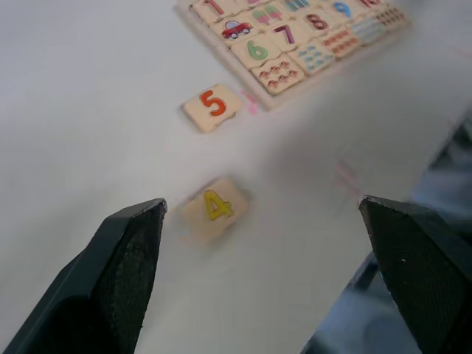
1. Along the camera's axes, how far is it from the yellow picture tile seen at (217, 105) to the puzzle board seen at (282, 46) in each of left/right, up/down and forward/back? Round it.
right: 5cm, up: 6cm, forward: 3cm
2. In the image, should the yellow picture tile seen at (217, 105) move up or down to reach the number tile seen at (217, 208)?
down
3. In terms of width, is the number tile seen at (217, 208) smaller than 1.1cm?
no
